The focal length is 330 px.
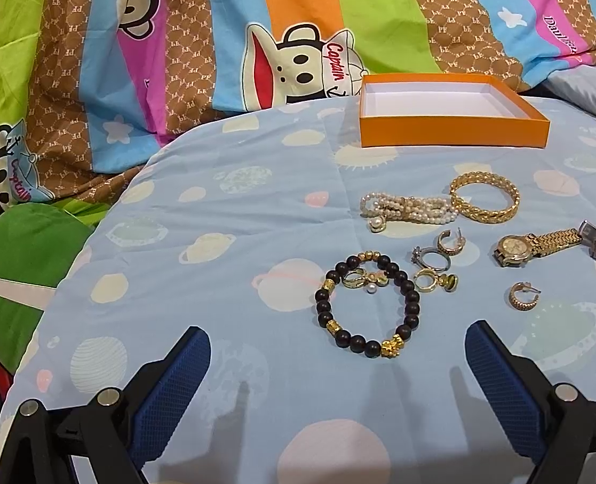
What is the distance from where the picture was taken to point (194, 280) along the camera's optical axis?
8.52 inches

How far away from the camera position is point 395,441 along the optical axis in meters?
0.116

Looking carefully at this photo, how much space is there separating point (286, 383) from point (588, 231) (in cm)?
21.7

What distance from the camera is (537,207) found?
20.1 cm

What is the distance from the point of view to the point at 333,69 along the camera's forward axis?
491mm

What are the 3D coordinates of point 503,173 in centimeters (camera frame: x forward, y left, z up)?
(24.1, -17.7, 5.9)

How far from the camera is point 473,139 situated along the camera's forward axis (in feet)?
0.926

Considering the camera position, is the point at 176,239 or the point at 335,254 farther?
the point at 176,239

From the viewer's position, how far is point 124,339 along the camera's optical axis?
0.613 feet

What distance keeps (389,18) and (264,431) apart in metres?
0.600

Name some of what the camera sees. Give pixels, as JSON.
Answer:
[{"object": "empty orange cardboard box", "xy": [447, 109]}]

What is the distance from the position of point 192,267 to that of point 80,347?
0.104 meters

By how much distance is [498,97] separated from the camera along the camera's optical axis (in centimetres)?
37.1

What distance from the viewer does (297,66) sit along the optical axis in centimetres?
48.0

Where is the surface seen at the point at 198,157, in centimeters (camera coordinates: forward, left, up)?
(37.2, 12.0, 9.9)

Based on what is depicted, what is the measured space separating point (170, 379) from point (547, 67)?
664 millimetres

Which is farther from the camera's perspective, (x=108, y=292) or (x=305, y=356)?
(x=108, y=292)
